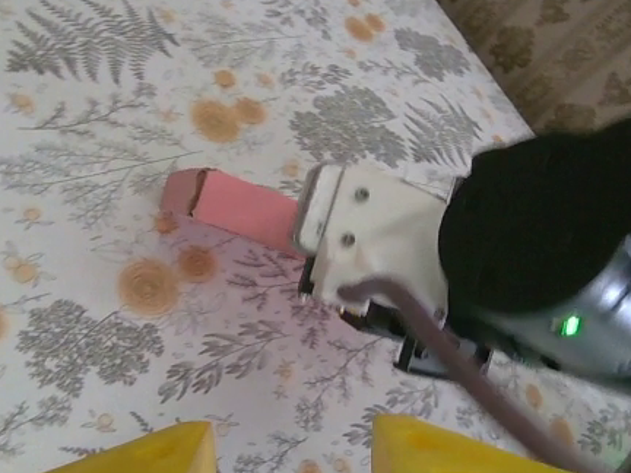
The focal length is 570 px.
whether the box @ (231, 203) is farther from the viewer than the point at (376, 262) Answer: yes
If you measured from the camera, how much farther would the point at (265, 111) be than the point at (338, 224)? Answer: 29 cm
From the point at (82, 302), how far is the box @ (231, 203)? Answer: 11 cm
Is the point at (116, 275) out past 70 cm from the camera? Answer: no
